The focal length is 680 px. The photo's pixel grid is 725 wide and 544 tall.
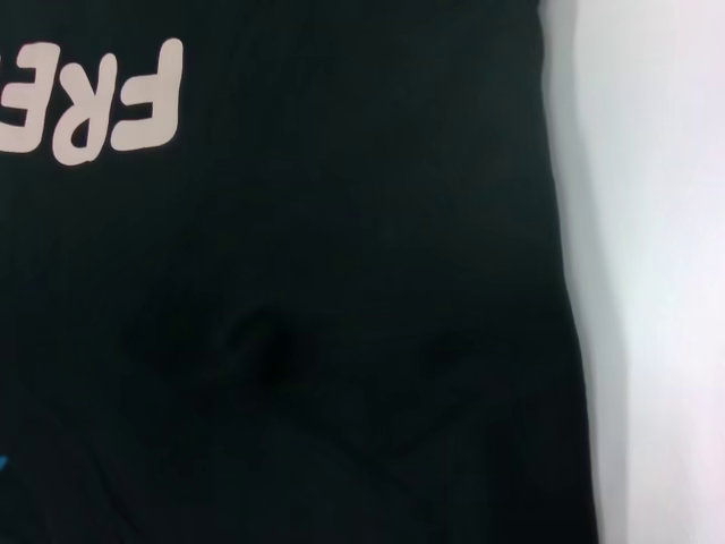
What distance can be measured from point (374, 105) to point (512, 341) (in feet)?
0.32

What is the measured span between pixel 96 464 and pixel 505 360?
0.16 m

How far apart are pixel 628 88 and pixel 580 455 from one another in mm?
110

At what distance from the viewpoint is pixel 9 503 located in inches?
10.86

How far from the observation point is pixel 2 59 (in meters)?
0.34

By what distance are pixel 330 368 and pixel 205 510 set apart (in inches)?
2.63

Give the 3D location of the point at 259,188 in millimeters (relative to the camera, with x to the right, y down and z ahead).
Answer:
(-41, -32, 258)

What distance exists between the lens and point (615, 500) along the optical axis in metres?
0.19

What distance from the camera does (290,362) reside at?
238 millimetres

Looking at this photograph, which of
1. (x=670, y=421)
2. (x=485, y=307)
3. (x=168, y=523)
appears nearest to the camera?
(x=670, y=421)

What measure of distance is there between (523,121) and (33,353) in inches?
8.53

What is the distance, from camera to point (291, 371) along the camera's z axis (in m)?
0.24

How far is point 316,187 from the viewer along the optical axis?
0.813 ft

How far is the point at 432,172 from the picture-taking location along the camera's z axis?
230mm

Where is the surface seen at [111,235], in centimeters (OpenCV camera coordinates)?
(-10.6, -1.6, 28.4)

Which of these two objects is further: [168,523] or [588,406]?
[168,523]

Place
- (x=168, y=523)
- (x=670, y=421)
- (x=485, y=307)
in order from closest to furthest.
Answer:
(x=670, y=421) → (x=485, y=307) → (x=168, y=523)

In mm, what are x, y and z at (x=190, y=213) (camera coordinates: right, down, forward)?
(-70, -24, 269)

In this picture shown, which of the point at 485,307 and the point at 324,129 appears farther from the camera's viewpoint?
the point at 324,129

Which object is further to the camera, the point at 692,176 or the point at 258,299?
the point at 258,299

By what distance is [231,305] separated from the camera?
0.25m

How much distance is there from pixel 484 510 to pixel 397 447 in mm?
32

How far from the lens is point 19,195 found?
31.1 centimetres
